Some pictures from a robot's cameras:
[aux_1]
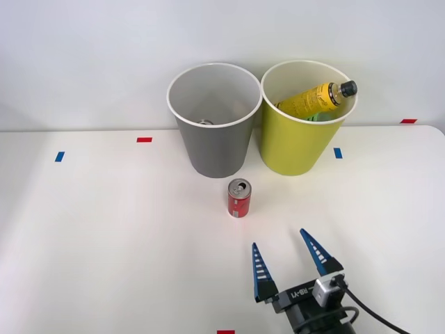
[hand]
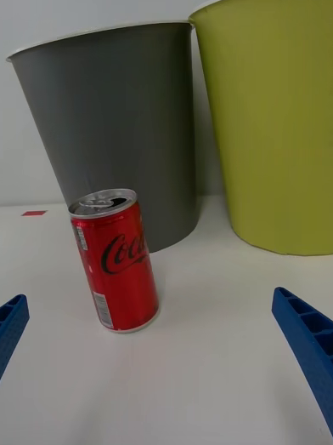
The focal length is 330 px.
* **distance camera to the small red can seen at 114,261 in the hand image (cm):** 24
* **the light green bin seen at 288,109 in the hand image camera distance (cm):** 27
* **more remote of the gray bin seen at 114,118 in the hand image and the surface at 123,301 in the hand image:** gray bin seen at 114,118 in the hand image
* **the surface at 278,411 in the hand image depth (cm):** 19
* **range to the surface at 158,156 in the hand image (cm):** 34
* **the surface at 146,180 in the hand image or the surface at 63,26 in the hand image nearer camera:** surface at 146,180 in the hand image
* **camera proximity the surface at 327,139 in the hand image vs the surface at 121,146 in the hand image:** surface at 327,139 in the hand image
